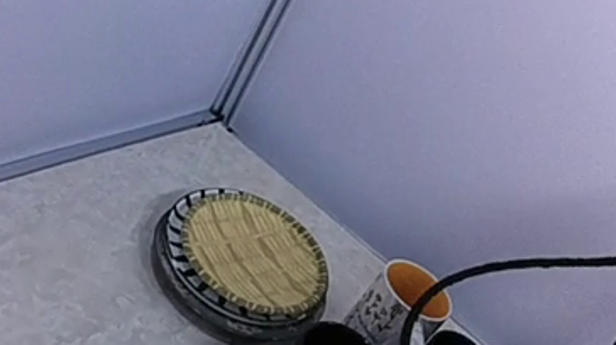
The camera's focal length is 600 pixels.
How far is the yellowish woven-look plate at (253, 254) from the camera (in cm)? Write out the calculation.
Real size: about 17.6 cm
Opposite edges: (193, 209), (319, 301)
Size in pixels = sqrt((319 - 193)^2 + (301 - 209)^2) = 156 px
Distance from the camera = focal length * real size / size in pixels = 600 * 17.6 / 156 = 67.7 cm
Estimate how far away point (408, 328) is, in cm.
56.1
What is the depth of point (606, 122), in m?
0.705
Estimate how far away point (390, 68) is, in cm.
86.2
